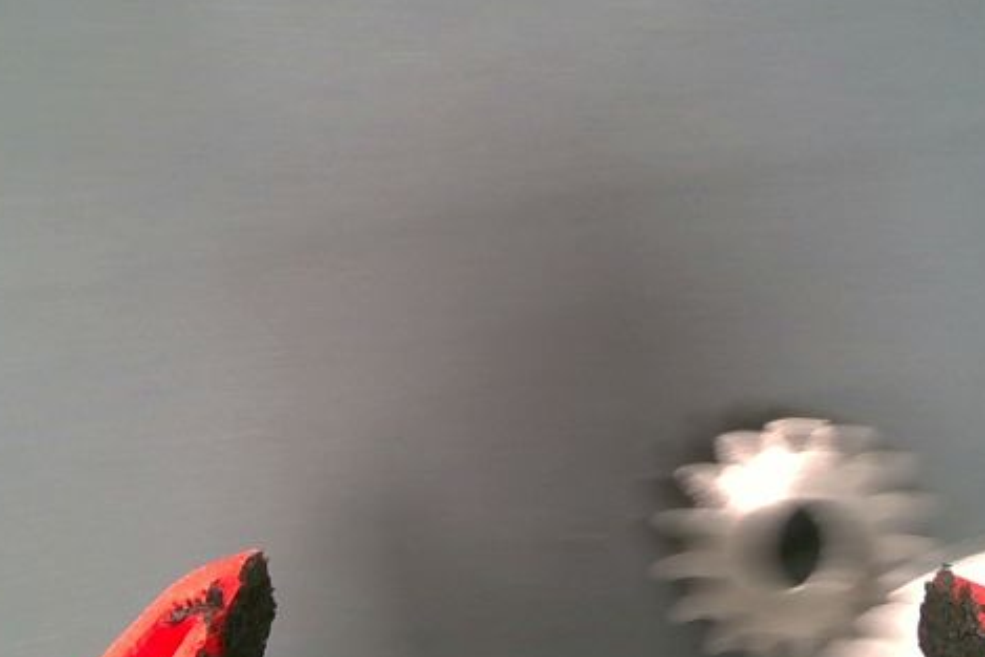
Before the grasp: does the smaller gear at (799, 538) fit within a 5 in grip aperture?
yes

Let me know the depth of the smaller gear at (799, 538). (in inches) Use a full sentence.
The distance between the lens and the smaller gear at (799, 538) is 6.5 in.

